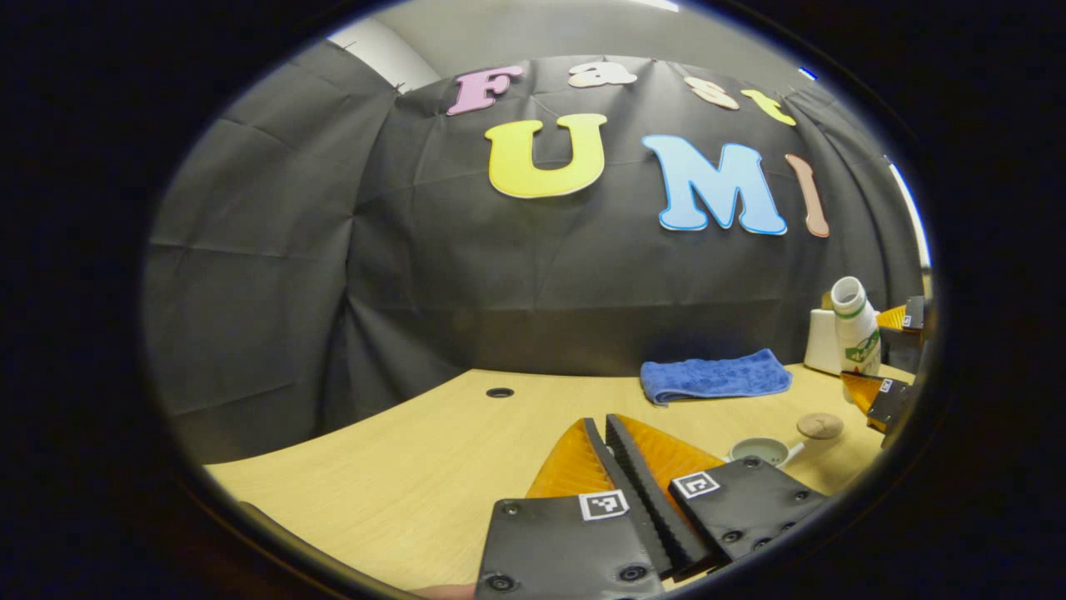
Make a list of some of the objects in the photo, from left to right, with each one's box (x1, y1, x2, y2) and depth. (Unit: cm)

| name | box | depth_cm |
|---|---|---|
| yellow letter U | [485, 113, 607, 198] | 63.4 |
| blue towel | [640, 349, 792, 406] | 42.9 |
| blue letter M | [642, 135, 787, 235] | 52.8 |

